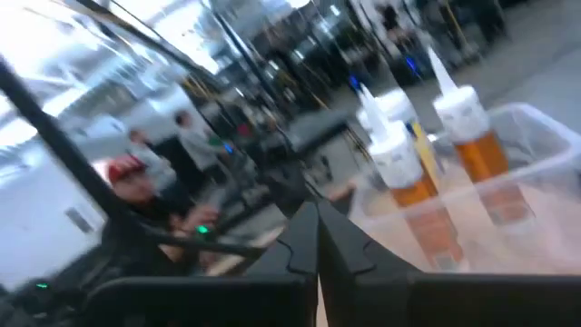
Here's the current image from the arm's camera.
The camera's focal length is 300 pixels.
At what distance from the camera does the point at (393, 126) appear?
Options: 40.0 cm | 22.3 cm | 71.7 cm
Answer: 40.0 cm
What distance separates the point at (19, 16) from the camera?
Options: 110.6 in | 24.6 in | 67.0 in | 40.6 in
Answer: 110.6 in
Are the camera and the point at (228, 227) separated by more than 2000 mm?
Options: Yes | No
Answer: No
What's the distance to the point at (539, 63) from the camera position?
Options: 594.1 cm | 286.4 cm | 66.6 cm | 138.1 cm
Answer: 286.4 cm
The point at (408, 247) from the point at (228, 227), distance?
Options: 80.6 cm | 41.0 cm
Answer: 80.6 cm
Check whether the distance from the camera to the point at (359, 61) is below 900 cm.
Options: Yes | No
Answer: Yes
